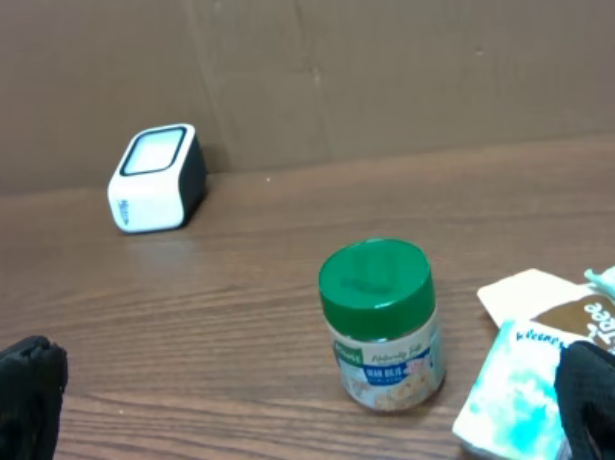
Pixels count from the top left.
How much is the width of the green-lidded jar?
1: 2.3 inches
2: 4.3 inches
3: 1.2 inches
1
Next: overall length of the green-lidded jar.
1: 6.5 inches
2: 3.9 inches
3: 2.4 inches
2
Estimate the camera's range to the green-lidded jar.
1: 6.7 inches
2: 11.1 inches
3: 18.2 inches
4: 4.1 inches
2
